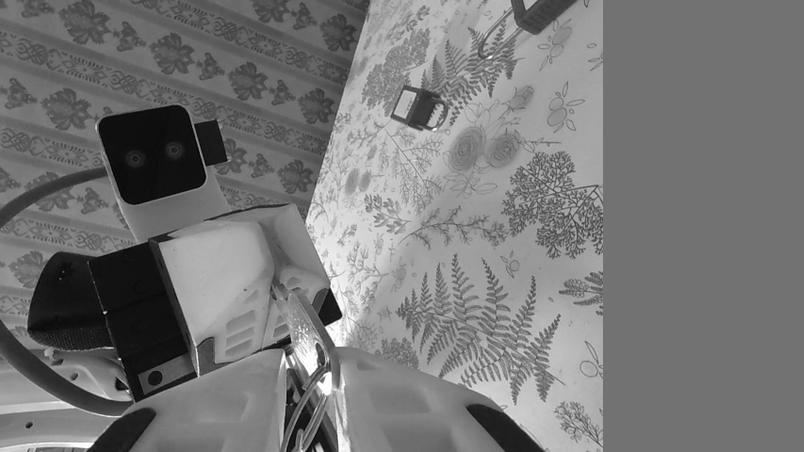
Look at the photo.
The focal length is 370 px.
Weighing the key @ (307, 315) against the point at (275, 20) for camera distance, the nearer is the key @ (307, 315).
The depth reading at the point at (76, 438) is 341 mm.
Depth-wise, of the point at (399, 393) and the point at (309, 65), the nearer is the point at (399, 393).
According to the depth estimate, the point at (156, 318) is 155 mm from the camera.
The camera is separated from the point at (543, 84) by 257 mm.
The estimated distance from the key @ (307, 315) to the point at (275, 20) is 689 mm.
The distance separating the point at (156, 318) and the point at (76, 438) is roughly 288 mm.
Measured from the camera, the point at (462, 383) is 263 mm away.
